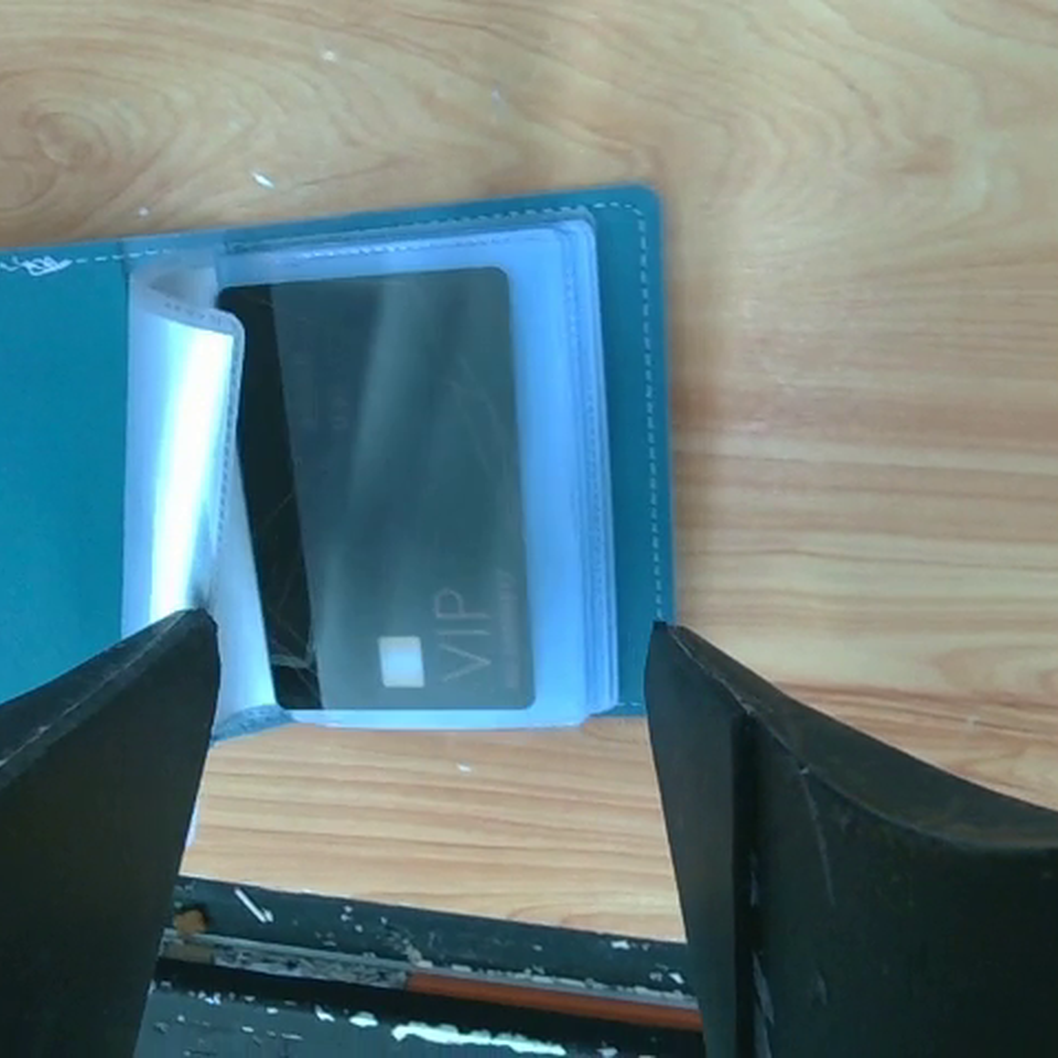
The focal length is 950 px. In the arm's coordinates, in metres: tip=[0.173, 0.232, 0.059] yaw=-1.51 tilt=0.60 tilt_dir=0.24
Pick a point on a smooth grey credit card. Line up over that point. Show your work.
Smooth grey credit card: at (380, 472)
Going straight down, the gripper lands at: (456, 568)
Gap right in the image ~ -0.015 m
Gap up in the image ~ 0.019 m
Image right, in the arm's axes = (cos(yaw), sin(yaw)) = (cos(-1.51), sin(-1.51)) = (0.061, -0.998)
Image up, in the arm's axes = (-sin(yaw), cos(yaw)) = (0.998, 0.061)
Move = gap right * image right + gap up * image up = -0.015 * (0.061, -0.998) + 0.019 * (0.998, 0.061) = (0.018, 0.016) m
New position = tip + move = (0.173, 0.232) + (0.018, 0.016) = (0.191, 0.248) m
Length of the move = sqrt(0.018**2 + 0.016**2) = 0.024 m
Already lined up (within 0.02 m)? 0.024 >= 0.02, so no
